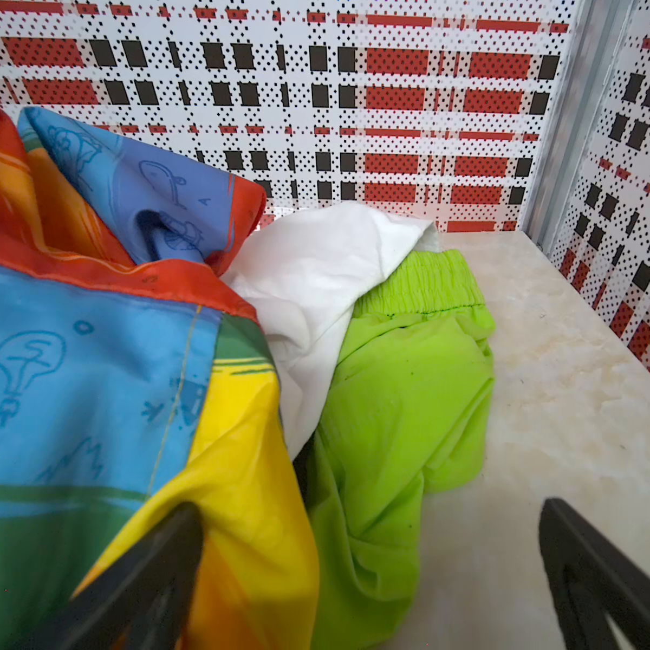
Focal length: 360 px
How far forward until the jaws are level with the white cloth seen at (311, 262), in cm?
16.7 centimeters.
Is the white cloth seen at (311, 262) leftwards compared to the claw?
Yes.
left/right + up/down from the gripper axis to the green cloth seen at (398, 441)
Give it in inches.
Right by 0.6 inches / down by 1.7 inches.
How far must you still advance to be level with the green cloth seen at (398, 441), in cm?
7.1 centimeters.
